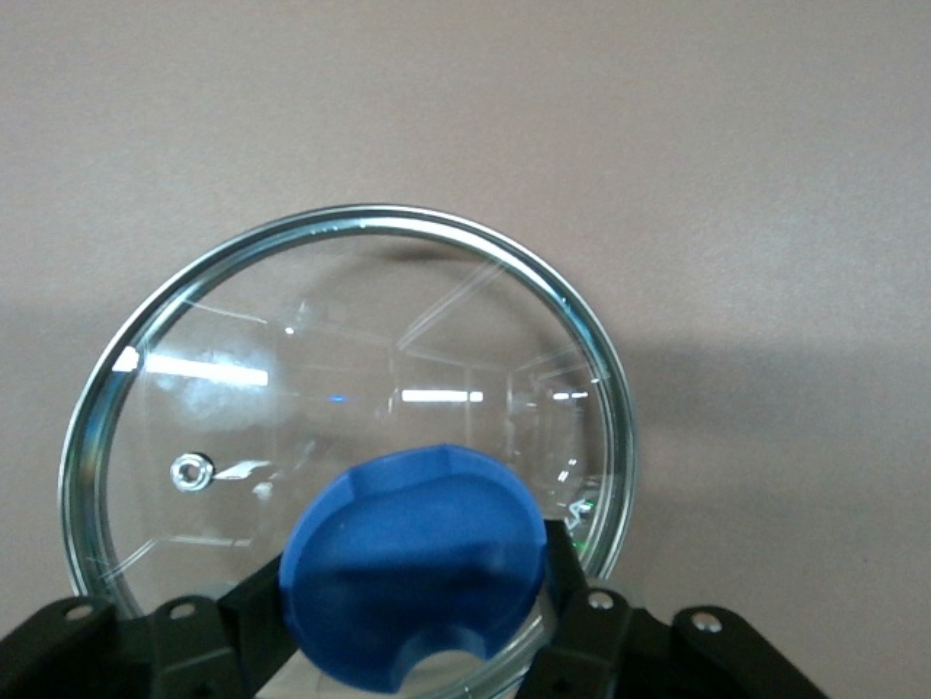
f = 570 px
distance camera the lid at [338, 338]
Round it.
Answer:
20 centimeters, roughly.
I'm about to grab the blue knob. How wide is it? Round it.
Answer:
roughly 6 centimeters
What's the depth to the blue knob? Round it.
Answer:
Maybe 12 centimeters.
